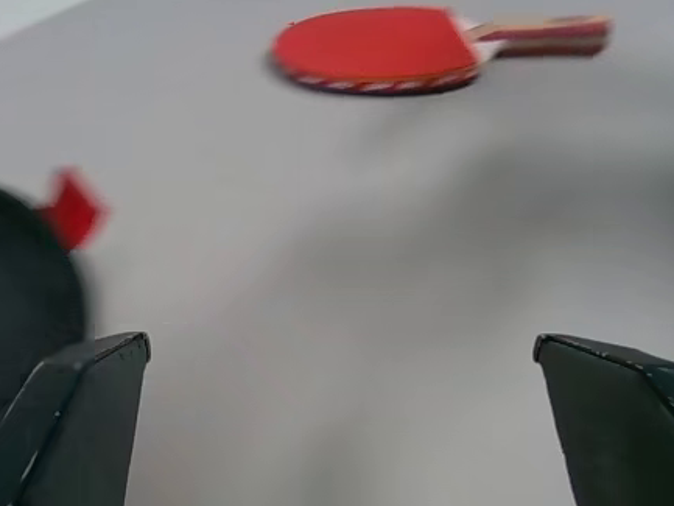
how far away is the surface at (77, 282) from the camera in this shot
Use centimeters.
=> 26.6 cm
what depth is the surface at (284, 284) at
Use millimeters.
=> 278 mm
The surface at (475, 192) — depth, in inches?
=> 13.4 in
